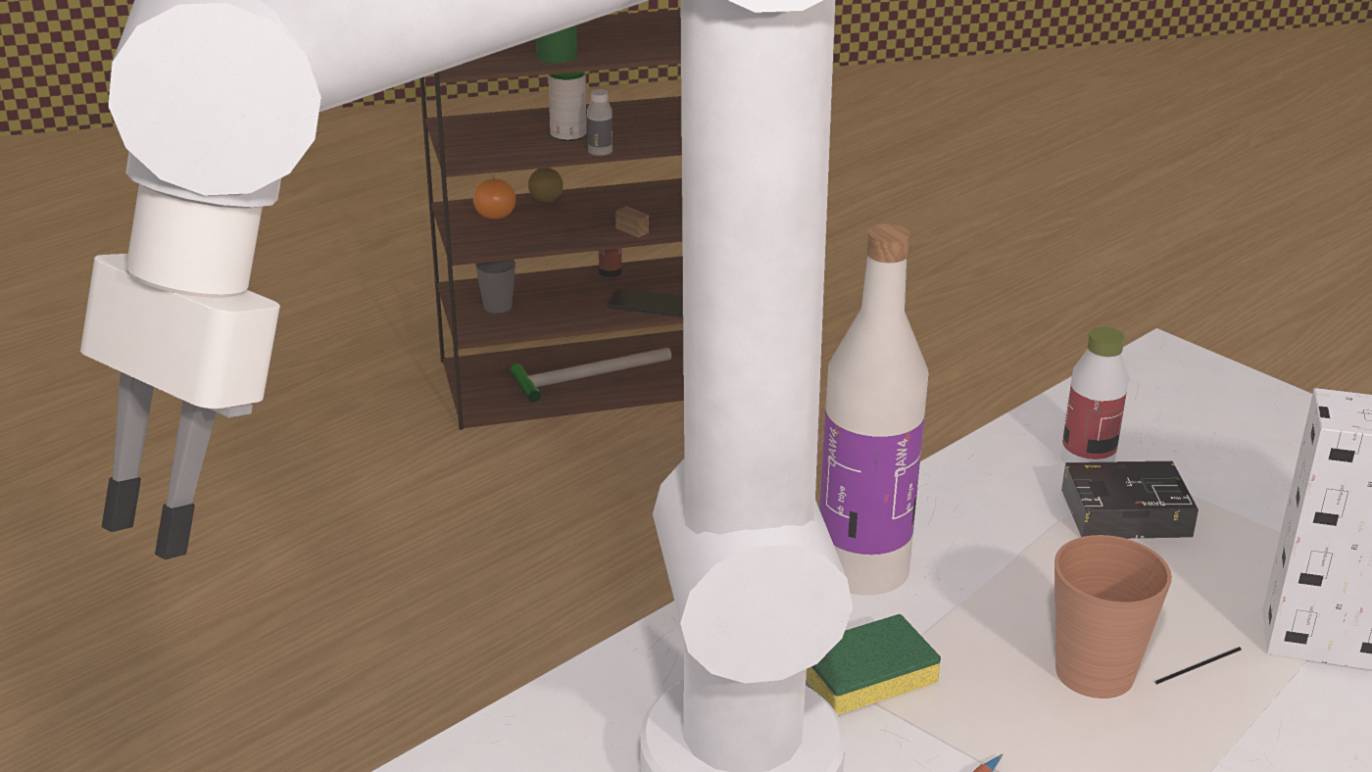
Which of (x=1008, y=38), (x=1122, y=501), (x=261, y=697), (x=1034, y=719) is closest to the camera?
(x=1034, y=719)

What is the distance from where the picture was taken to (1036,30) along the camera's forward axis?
5.001m

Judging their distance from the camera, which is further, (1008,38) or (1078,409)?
(1008,38)

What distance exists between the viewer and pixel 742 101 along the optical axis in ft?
2.899

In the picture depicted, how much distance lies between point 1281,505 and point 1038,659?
1.069 ft

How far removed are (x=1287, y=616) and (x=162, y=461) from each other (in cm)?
230.1

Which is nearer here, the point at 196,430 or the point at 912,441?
the point at 196,430

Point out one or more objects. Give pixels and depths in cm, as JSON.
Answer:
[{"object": "bottle", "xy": [875, 426], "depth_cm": 126.8}, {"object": "sponge", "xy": [874, 664], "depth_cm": 123.4}]

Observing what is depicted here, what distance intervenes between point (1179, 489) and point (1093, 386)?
0.113 m

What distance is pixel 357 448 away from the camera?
3.133 m

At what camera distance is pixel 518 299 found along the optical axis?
3.260 meters

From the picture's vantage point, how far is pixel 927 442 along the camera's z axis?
3.169 metres

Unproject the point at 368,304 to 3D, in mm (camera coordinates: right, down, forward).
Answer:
(-678, -175, 3618)

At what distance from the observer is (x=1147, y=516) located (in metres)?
1.403

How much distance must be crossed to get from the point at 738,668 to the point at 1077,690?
1.060 feet

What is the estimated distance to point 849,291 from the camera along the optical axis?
3690 mm

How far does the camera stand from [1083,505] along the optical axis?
1407mm

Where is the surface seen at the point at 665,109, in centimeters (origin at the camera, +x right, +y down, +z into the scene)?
(-3.8, -52.2, 319.1)
